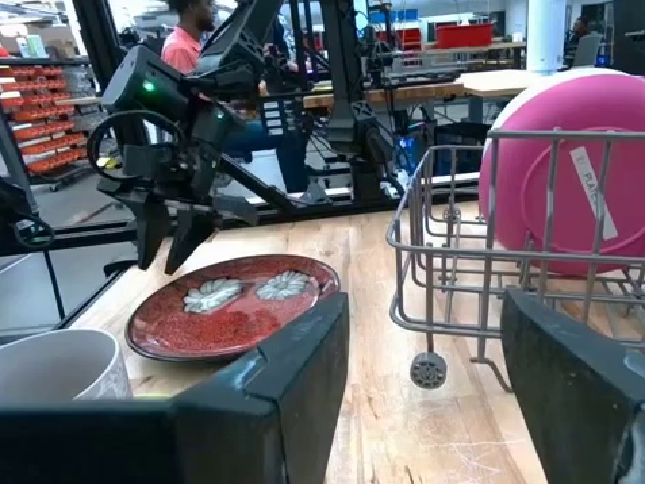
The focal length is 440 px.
Should a person facing the camera turn right to look at the dark plate @ (x=215, y=311)?
yes
Where, left or right, would the mug be in a left-right mirrored copy of the picture?
right
If this photo were printed as a transparency, would the mug appear on the left or right when viewed face-down?
right
